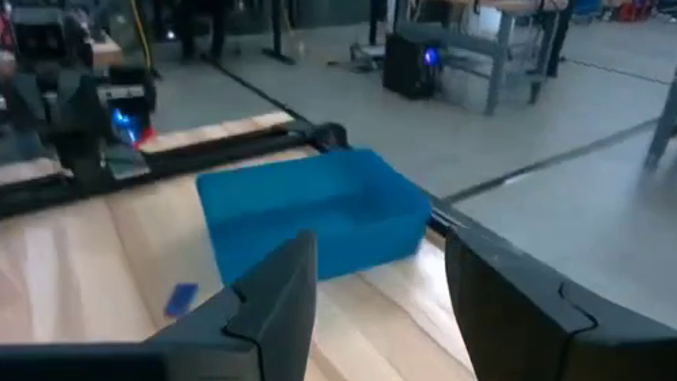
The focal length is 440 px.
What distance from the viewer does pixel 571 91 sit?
3913 millimetres

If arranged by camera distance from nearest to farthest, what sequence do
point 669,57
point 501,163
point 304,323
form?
point 304,323 < point 501,163 < point 669,57

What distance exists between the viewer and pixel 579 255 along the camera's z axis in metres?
1.897

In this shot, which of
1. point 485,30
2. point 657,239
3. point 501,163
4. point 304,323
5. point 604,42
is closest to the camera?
point 304,323

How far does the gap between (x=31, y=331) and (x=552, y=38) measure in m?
3.836

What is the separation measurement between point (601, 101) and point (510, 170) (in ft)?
5.919

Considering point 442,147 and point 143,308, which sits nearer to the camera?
point 143,308

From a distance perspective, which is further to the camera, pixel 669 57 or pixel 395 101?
pixel 669 57

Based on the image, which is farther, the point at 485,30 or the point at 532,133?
the point at 485,30

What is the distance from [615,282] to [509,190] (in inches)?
29.31

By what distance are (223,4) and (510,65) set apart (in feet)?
8.764

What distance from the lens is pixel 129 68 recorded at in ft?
1.530

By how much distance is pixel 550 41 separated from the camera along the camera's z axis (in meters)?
3.421

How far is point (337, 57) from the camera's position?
15.157 feet

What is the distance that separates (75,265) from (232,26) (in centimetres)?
461.5

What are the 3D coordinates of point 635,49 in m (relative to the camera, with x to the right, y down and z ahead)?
(3.332, -1.582, 4.804)

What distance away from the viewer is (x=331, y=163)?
64.1cm

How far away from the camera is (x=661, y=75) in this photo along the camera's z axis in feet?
13.256

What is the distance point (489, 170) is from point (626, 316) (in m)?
2.635

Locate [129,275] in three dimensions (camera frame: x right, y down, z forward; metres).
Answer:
(-0.235, 0.096, 0.503)

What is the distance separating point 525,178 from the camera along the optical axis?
2.492m

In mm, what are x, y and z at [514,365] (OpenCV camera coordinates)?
(30, 30, 75)

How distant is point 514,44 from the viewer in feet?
11.232
